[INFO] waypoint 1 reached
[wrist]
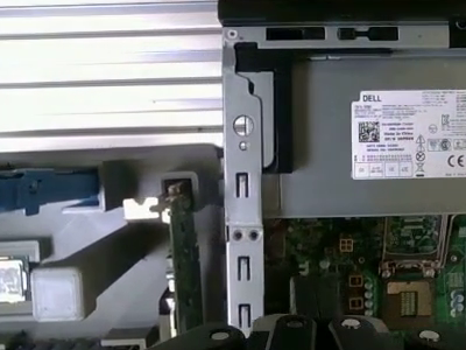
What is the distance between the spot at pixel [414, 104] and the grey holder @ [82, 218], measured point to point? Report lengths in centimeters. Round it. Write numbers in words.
twenty-eight centimetres
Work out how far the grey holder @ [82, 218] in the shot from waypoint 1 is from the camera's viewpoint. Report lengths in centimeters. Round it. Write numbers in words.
thirty-nine centimetres
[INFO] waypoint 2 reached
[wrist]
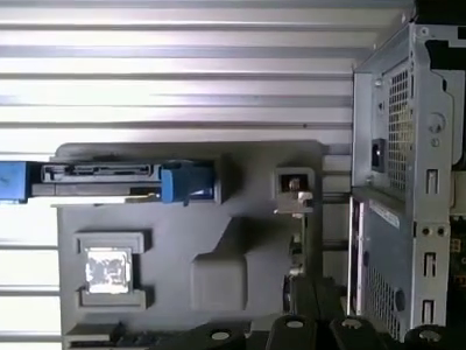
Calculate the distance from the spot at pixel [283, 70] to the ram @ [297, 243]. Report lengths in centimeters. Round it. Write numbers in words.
fourteen centimetres
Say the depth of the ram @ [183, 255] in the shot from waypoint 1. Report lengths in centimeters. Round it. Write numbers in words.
thirty-two centimetres
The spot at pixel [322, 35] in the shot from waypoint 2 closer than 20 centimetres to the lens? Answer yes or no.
no
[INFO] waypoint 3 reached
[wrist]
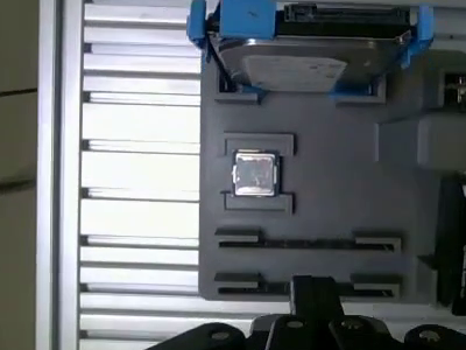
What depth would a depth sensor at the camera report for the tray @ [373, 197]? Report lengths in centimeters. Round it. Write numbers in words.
thirty-six centimetres
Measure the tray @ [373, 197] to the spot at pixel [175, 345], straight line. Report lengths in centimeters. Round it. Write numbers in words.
twenty-nine centimetres
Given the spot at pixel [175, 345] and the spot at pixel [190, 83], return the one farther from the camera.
the spot at pixel [190, 83]
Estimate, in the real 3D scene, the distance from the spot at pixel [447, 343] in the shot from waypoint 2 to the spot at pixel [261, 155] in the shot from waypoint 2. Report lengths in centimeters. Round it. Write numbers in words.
twenty-eight centimetres
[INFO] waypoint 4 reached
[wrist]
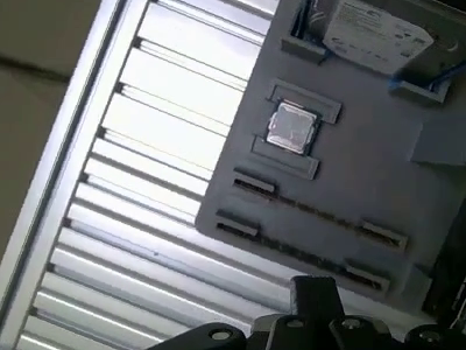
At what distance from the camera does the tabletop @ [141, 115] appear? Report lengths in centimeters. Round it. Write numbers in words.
thirty-eight centimetres
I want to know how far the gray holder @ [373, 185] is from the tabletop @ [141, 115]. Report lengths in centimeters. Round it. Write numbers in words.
twenty centimetres
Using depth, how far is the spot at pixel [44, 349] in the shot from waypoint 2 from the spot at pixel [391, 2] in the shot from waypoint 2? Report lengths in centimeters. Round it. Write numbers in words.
forty-one centimetres
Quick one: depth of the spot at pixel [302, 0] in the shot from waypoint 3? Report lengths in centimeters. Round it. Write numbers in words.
thirty-six centimetres
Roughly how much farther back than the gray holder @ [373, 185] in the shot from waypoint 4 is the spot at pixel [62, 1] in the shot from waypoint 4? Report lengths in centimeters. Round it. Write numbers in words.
eighty-two centimetres
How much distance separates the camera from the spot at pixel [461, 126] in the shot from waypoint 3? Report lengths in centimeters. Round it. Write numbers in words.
twenty-two centimetres
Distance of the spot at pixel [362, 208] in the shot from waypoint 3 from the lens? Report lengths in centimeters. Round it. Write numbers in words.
thirty-six centimetres
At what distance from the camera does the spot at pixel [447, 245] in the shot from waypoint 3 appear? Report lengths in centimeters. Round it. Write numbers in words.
thirty-one centimetres
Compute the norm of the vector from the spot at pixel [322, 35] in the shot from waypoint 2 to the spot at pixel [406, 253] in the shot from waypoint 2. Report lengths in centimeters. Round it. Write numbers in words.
twenty-two centimetres
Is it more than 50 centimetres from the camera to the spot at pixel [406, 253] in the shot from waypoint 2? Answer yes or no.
no
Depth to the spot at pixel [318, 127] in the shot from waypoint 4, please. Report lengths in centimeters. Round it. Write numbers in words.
thirty-six centimetres
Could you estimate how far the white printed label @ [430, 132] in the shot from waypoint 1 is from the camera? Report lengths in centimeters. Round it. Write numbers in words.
twenty-one centimetres
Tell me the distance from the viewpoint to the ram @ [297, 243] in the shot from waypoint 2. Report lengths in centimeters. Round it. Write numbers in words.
thirty-two centimetres
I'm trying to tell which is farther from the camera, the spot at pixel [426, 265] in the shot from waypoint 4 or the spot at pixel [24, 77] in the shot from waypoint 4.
the spot at pixel [24, 77] in the shot from waypoint 4
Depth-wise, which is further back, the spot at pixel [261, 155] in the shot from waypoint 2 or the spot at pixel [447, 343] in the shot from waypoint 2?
the spot at pixel [261, 155] in the shot from waypoint 2
